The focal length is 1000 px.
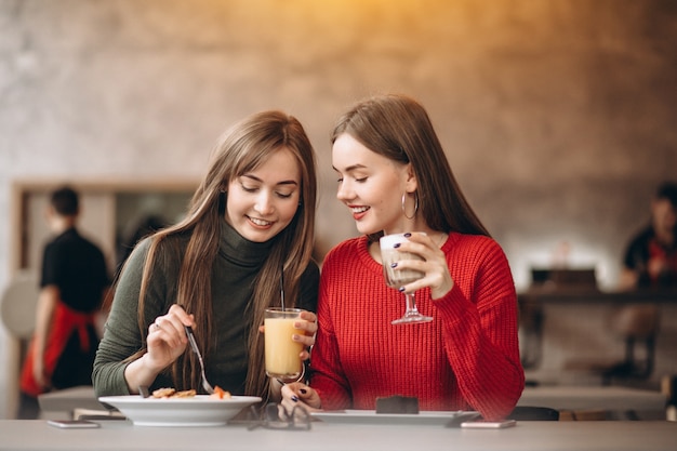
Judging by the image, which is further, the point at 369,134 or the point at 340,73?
the point at 340,73

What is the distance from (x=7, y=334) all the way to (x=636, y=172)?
19.1 ft

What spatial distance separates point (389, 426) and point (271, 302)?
2.39ft

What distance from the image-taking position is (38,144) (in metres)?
8.97

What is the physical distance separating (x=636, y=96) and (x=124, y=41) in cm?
466

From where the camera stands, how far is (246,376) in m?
2.50

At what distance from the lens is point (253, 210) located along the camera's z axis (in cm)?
246

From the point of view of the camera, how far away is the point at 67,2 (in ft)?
29.7

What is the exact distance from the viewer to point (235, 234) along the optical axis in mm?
2561

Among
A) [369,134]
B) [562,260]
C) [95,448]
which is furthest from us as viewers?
[562,260]

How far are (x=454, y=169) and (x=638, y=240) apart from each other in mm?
1758

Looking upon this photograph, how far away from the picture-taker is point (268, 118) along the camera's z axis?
2549 mm

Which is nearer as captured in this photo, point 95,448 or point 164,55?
point 95,448

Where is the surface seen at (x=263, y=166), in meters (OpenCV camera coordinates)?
(-0.18, -0.15, 2.43)

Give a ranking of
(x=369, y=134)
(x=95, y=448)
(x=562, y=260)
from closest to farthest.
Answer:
(x=95, y=448), (x=369, y=134), (x=562, y=260)

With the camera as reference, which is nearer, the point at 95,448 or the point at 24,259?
the point at 95,448

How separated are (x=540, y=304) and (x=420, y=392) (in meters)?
5.90

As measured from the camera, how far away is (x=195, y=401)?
1.83m

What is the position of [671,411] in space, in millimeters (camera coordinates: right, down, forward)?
(2152, 1204, 6441)

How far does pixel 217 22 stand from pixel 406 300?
6.98 meters

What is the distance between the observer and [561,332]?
27.1 ft

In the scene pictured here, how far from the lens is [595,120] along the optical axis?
8992 millimetres

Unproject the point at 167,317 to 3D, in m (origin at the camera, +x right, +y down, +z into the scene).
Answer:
(-0.36, 0.19, 2.07)
